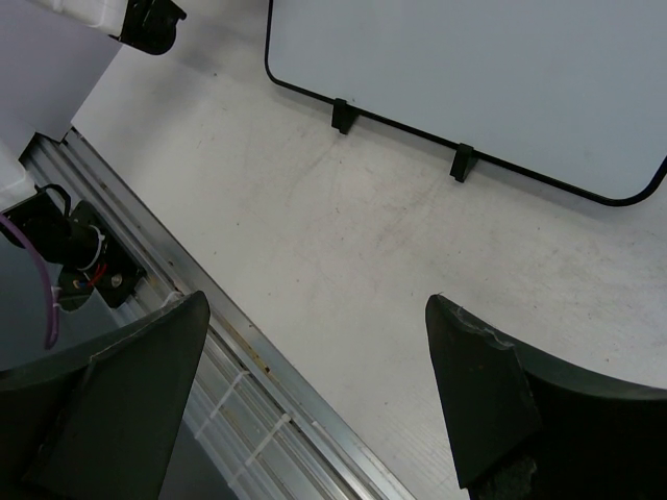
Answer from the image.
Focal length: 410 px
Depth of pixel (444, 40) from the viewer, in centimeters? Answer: 35.4 cm
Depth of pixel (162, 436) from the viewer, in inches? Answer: 4.4 in
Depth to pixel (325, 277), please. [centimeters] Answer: 43.0 cm
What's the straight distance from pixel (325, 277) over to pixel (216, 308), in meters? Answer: 0.147 m
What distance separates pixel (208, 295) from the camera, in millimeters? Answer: 494 mm
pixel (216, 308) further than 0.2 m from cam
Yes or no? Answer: yes
